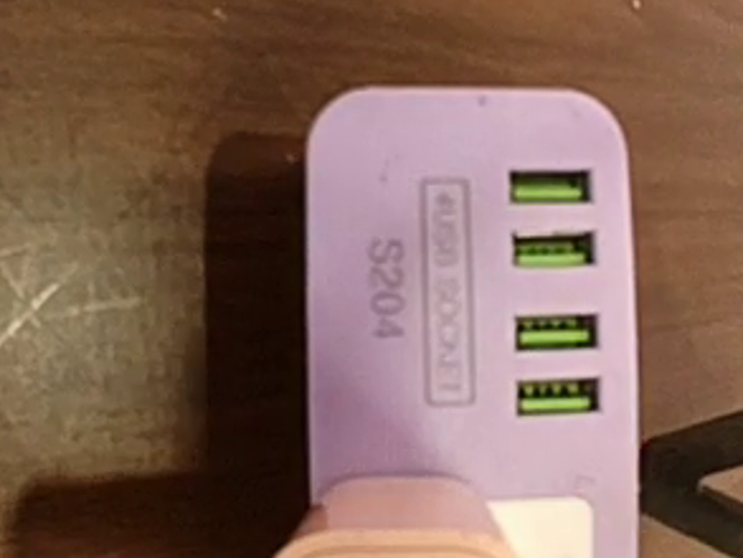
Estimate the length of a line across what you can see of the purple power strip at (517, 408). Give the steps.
Physical size: about 4.9 cm
Endpoints: (310, 408), (637, 408)
Apparent size = 637 - 310 = 327 px
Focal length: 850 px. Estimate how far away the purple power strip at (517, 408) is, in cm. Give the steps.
Distance = focal length * physical size / apparent size = 850 * 4.9 / 327 = 12.7 cm
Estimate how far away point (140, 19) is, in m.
0.140
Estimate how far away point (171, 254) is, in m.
0.139
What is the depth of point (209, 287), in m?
0.142
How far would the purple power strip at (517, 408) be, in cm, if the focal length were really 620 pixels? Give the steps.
Distance = focal length * physical size / apparent size = 620 * 4.9 / 327 = 9.3 cm
